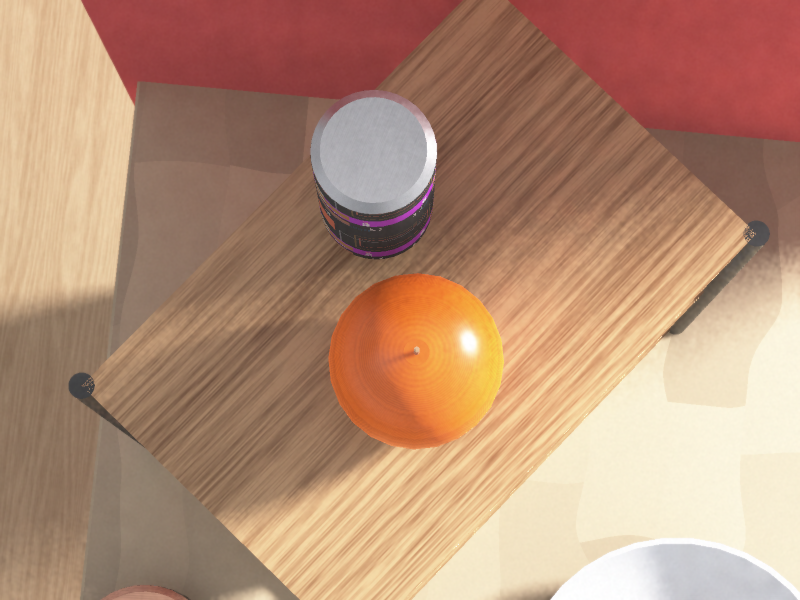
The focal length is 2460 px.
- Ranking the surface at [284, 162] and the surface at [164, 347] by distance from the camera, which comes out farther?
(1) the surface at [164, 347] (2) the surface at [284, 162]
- 2
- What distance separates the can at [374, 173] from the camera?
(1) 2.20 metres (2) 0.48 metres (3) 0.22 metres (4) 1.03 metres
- 4
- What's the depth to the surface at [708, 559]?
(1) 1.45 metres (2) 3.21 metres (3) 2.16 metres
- 1
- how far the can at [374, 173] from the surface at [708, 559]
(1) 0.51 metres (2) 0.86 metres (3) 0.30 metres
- 1
